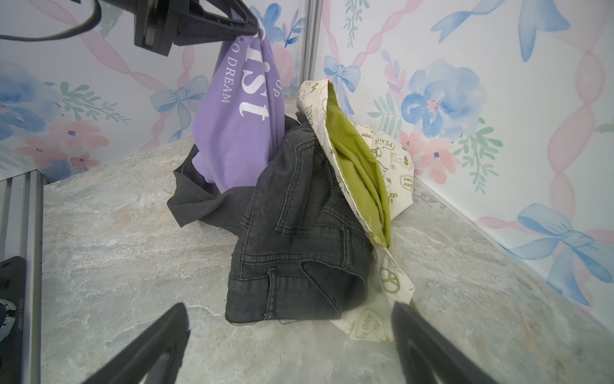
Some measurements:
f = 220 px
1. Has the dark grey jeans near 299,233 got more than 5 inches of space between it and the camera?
Yes
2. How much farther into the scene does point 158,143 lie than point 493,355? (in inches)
10.8 inches
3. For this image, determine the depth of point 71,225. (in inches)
15.8 inches
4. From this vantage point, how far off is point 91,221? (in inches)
16.0 inches
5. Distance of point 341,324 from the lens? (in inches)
12.5 inches
